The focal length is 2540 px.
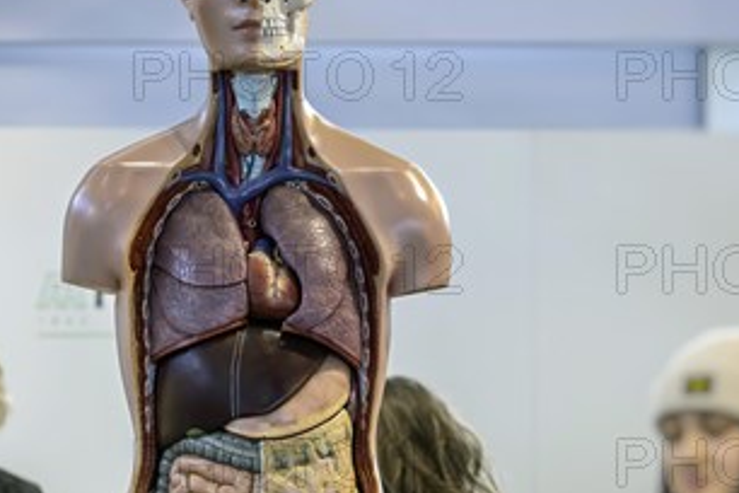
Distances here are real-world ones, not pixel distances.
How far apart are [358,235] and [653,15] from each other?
93cm

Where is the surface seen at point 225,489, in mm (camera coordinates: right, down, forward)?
(-128, 216, 2256)

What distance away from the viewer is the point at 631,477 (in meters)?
3.09

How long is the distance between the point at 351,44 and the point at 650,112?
15.6 inches

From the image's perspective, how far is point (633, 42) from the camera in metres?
3.16

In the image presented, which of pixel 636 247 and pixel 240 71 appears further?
pixel 636 247

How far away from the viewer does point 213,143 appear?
7.62 ft

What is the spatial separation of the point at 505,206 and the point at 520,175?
42 mm

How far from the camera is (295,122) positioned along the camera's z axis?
233cm

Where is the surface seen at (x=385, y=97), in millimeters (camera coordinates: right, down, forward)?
(19, -182, 3133)

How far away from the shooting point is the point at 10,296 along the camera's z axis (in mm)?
3140

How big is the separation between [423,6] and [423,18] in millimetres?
15

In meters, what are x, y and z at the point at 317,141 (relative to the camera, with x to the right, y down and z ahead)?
(-0.05, -0.10, 2.33)

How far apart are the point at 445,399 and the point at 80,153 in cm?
54

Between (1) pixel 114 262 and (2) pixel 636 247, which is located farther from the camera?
(2) pixel 636 247

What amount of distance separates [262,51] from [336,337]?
0.27m

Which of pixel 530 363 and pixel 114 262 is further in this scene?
pixel 530 363

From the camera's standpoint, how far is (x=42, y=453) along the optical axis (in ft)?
10.1

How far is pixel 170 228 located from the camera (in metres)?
2.29

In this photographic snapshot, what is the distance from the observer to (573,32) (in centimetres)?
316

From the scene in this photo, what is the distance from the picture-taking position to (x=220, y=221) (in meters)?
2.29
